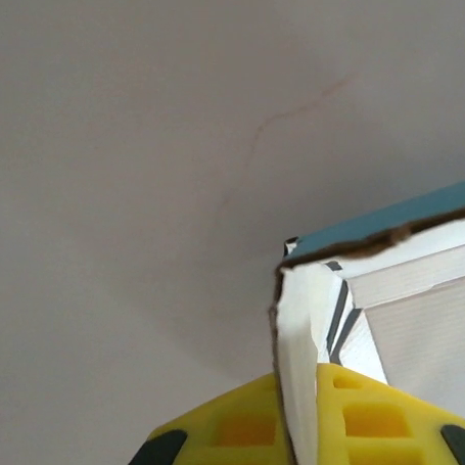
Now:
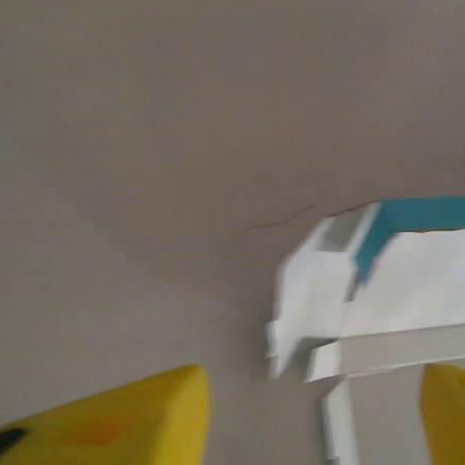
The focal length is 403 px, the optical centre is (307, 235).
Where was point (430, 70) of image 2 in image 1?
out of view
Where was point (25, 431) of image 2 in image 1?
on the gripper
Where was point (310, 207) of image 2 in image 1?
[342, 82]
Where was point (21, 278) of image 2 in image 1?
[16, 207]
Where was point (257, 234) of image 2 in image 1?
[281, 124]
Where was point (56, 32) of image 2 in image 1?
out of view
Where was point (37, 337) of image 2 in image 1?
[56, 270]
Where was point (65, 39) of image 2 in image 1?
out of view
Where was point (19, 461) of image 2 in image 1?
on the gripper
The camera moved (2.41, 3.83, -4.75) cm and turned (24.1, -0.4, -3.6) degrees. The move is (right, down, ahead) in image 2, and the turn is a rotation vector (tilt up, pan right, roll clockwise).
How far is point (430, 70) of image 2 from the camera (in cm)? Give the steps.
Match in image 1: out of view, so can't triangulate
Depth by eye ~ 38.9 cm
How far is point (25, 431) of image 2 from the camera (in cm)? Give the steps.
Match in image 1: it moves with the camera, so can't triangulate
Depth by eye ~ 6.4 cm
